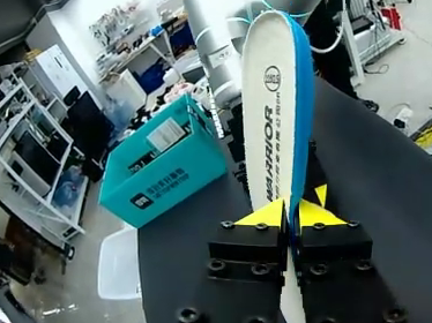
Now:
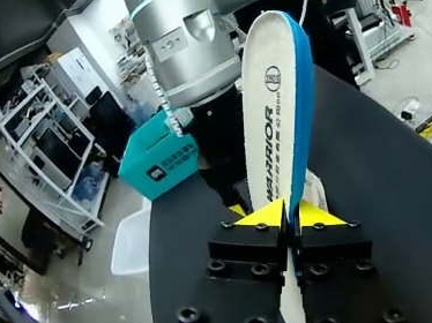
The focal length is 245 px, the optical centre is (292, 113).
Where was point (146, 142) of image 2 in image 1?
[127, 162]
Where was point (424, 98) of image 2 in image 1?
[416, 105]
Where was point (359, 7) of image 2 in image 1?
[352, 9]
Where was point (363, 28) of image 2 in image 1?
[354, 30]
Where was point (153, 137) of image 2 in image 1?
[134, 157]
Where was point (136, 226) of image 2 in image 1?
[122, 244]
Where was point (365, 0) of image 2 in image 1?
[357, 2]
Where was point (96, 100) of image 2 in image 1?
[74, 101]
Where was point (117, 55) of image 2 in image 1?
[96, 53]
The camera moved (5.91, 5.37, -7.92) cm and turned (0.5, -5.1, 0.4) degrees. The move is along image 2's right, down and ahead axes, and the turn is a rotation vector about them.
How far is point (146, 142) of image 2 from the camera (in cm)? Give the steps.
In image 1: (127, 162)
Lens distortion: too large to triangulate
Estimated depth ≈ 77.4 cm
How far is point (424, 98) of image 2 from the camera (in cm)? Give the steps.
In image 1: (416, 105)
Lens distortion: too large to triangulate
Estimated depth ≈ 144.7 cm
